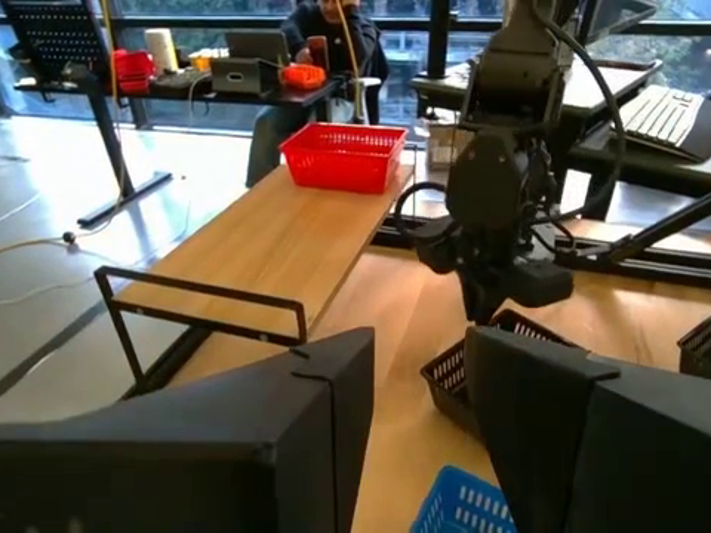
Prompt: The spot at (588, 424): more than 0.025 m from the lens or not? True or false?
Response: true

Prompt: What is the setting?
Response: An indoor workspace with large windows

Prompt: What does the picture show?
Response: Dark gripper jaws frame a wooden work surface with plastic baskets and a black robot arm, while a person sits at a desk in the background.

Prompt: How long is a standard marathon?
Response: A standard marathon is about 42.2 kilometres long.

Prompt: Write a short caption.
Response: A robot arm reaches toward a black basket in a bright workspace.

